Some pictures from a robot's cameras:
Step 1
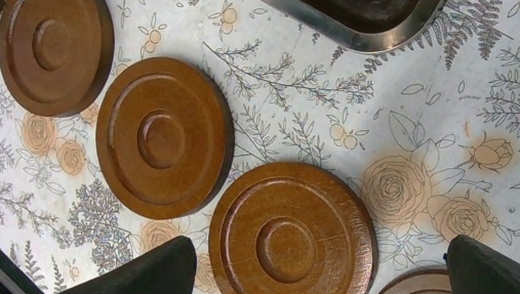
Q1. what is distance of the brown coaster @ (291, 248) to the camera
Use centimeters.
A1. 26.9

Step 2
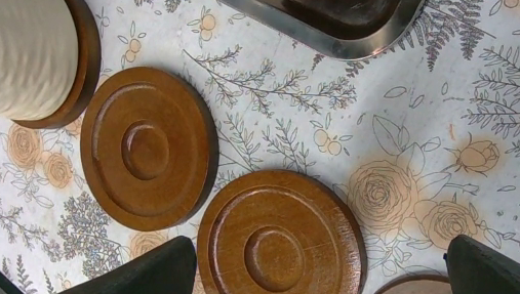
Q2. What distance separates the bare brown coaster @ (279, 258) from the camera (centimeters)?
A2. 26.7

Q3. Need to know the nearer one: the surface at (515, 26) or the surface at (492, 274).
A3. surface at (492, 274)

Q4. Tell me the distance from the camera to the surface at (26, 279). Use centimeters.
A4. 38.7

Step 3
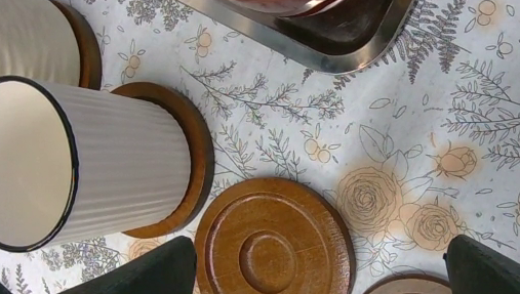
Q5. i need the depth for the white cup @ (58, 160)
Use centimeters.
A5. 28.0

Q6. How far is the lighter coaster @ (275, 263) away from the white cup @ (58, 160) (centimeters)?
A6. 14.3

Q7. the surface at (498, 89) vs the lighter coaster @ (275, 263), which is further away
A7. lighter coaster @ (275, 263)

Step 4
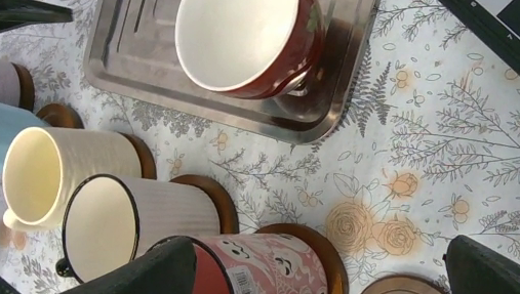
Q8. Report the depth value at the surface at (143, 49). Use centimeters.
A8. 51.5

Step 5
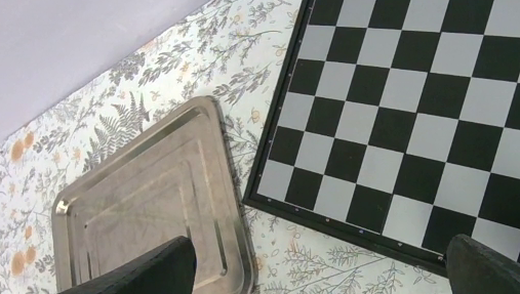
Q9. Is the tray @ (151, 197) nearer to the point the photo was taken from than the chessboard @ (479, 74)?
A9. No

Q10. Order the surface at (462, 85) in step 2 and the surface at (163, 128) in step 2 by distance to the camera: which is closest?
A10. surface at (462, 85) in step 2

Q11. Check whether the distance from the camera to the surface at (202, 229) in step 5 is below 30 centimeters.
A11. No

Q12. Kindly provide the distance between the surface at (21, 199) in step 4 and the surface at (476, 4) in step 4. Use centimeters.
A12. 42.7

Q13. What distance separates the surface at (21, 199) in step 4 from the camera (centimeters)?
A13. 44.8

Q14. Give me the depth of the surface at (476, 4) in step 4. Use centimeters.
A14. 29.0

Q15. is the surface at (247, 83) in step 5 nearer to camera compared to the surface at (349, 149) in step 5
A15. No

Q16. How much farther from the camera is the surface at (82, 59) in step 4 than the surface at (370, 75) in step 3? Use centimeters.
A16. 32.3

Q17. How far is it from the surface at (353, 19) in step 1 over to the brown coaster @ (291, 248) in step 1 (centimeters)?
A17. 14.0

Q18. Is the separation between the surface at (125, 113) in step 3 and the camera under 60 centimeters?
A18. Yes

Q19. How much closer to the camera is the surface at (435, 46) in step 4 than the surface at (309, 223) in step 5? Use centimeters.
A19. 8.3

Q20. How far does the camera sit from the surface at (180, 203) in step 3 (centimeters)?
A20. 30.8

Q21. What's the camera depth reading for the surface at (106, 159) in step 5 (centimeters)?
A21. 66.1

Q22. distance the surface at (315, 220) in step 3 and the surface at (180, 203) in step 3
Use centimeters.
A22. 9.8

